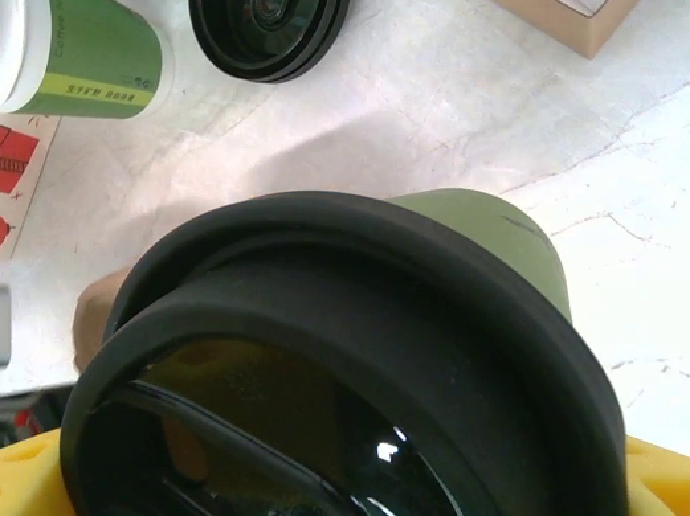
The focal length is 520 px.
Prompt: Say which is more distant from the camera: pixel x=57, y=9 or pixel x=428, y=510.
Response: pixel x=57, y=9

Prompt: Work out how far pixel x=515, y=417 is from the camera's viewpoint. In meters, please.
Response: 0.064

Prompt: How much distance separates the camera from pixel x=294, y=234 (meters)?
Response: 0.072

